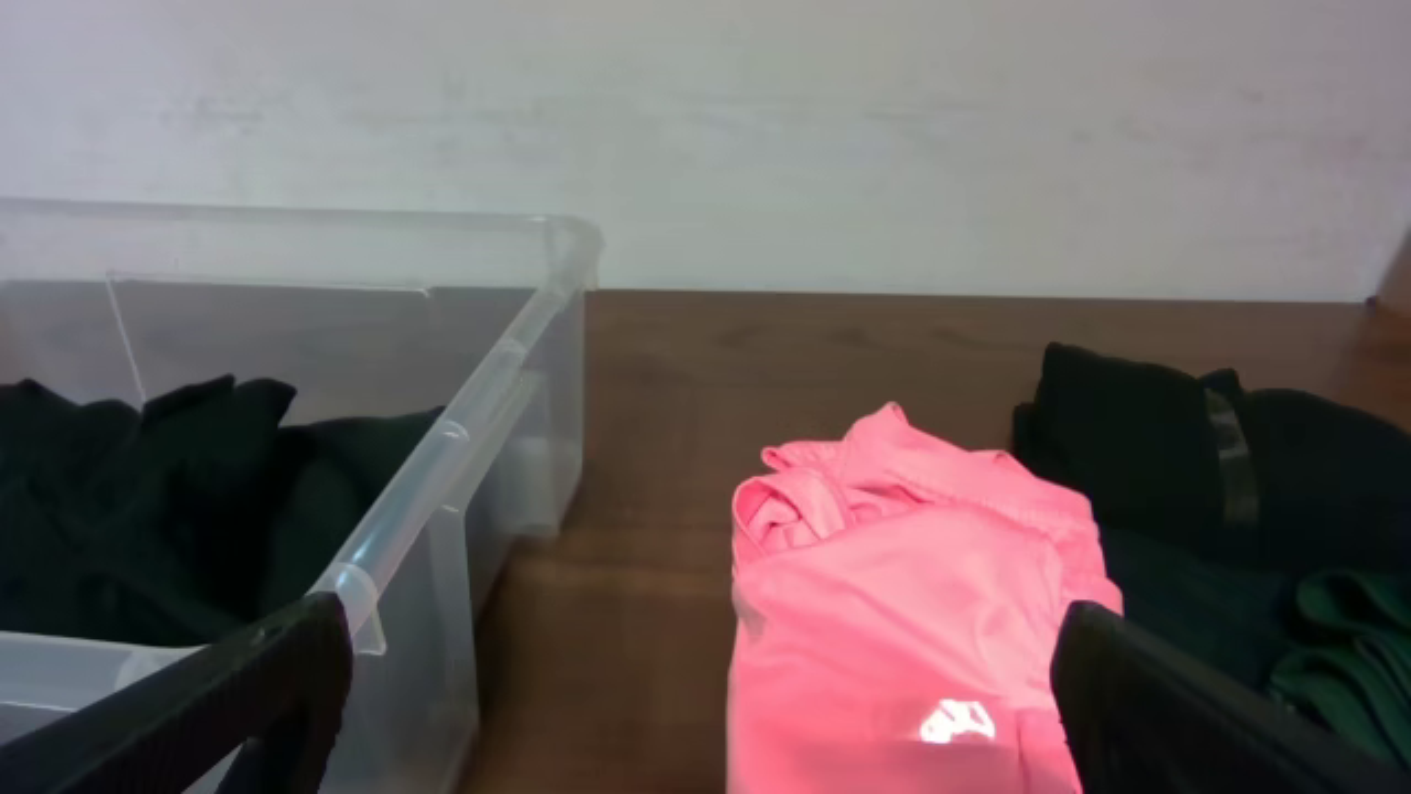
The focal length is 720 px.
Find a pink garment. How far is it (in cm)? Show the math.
Pixel: (918, 554)
Opposite edges: (735, 598), (1118, 598)
Size in the image = 1118 - 735 = 383 px
Physical size: about 13.5 cm
Distance = focal length * physical size / size in the image = 720 * 13.5 / 383 = 25.4 cm
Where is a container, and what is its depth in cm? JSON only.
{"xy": [408, 312], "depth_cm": 37.9}
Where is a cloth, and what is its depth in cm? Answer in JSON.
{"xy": [184, 508], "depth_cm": 26.1}
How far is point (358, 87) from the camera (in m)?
0.546
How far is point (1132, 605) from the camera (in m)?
0.274
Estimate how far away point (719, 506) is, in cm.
38.0
